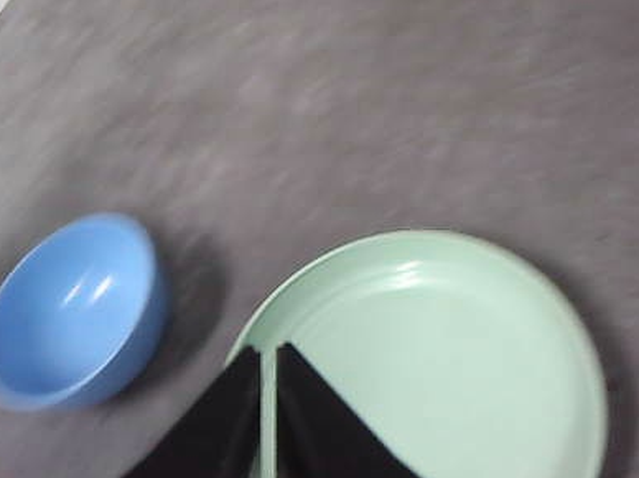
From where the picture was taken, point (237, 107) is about 58.5 cm away.
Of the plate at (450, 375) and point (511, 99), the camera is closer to the plate at (450, 375).
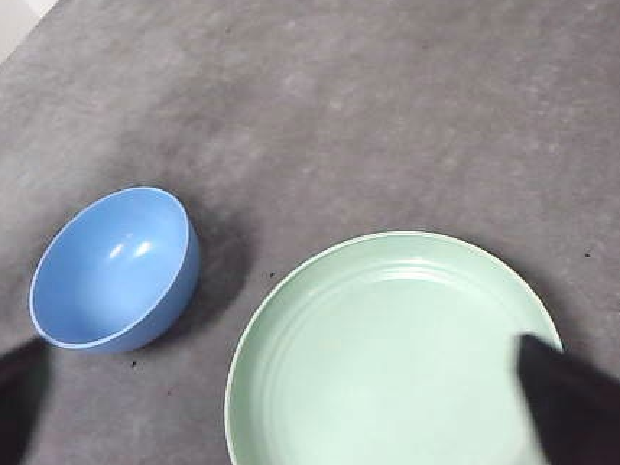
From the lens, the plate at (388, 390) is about 39.6 cm away.
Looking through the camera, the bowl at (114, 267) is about 52.7 cm away.
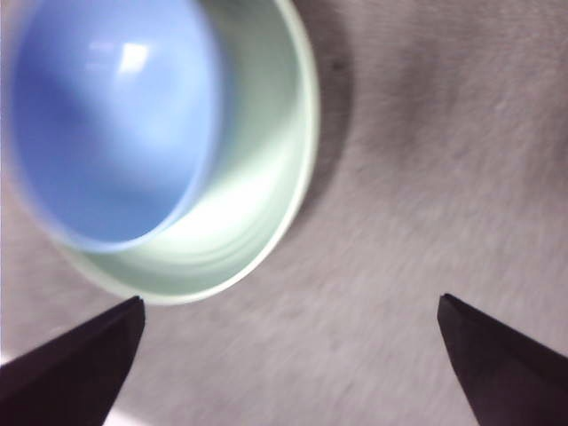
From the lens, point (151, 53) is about 23.5 cm away.
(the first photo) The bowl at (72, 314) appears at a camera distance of 52.1 cm.
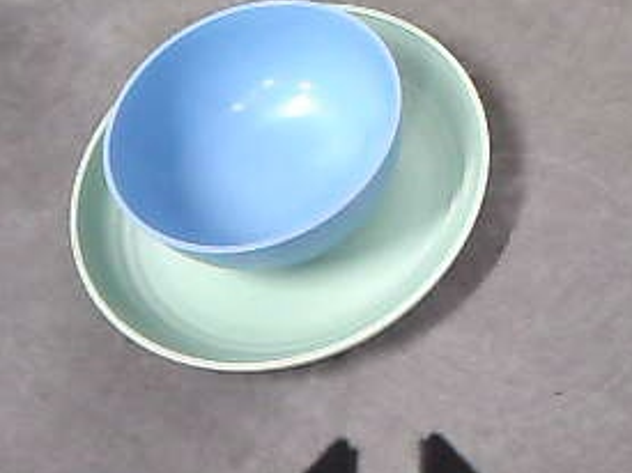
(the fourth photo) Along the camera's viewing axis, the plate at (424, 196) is 46.7 cm out.
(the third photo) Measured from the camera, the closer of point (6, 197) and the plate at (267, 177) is the plate at (267, 177).
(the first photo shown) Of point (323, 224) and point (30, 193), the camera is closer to point (323, 224).
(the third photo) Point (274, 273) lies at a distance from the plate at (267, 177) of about 5.6 cm.
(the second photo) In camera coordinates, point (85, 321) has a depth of 49.4 cm.
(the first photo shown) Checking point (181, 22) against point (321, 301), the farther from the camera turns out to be point (181, 22).
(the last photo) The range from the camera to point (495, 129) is 48.3 cm.
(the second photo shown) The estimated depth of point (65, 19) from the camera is 82.2 cm.
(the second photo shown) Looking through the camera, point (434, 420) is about 37.7 cm away.
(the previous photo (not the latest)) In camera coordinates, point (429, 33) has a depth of 18.5 cm.
